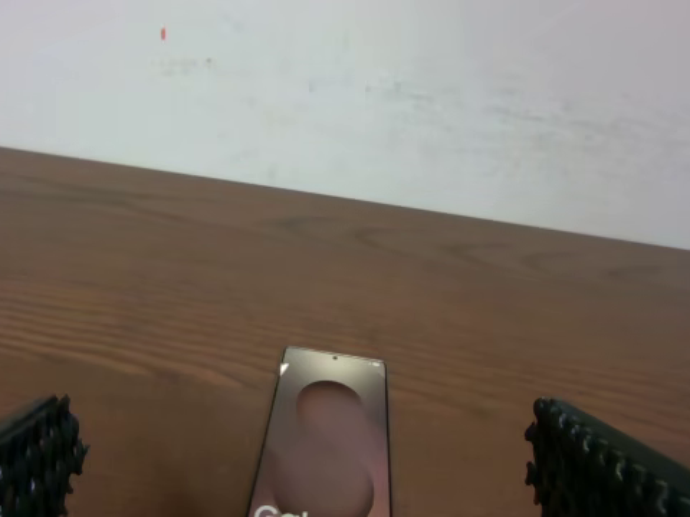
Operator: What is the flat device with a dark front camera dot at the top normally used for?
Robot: Making calls and using apps
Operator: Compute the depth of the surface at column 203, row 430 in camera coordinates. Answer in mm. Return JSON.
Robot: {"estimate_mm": 278}
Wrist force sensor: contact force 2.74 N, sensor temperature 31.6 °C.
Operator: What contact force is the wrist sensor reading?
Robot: The wrist sensor reads a contact force of 2.74 N.
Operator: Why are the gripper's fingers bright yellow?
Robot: They aren't yellow; they're black.
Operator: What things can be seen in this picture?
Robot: A phone, a wooden surface, a pale wall and two black gripper fingers
